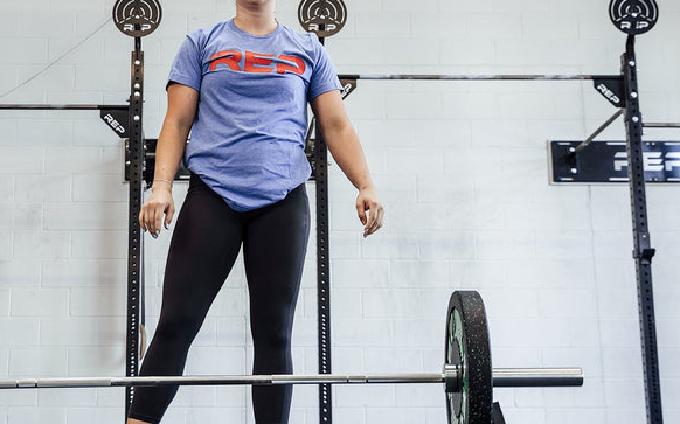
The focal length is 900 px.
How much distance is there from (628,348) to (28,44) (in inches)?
118

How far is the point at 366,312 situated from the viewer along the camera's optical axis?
156 inches

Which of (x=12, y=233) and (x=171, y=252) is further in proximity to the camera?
(x=12, y=233)

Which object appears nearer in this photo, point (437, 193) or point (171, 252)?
point (171, 252)

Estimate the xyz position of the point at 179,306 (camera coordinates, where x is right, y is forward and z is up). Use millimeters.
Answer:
(-365, 2030, -215)

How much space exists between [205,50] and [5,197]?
2042 mm

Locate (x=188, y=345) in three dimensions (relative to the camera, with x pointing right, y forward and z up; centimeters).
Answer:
(-35, 205, -31)

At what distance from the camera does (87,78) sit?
399 cm

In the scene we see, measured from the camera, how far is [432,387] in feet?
13.0

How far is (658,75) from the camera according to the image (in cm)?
429

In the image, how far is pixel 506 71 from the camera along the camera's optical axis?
166 inches

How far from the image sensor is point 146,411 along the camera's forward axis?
2.01 m

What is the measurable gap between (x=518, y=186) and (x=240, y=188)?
7.52 ft

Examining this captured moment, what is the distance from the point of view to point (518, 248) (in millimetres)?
4096

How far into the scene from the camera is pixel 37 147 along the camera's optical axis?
391 cm

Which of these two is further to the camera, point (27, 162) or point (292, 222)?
point (27, 162)

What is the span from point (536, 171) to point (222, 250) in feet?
7.81

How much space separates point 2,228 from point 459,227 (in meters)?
2.02

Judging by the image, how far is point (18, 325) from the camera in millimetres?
3786

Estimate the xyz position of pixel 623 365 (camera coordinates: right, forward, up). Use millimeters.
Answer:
(1216, 4054, -660)

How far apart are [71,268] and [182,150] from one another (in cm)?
187
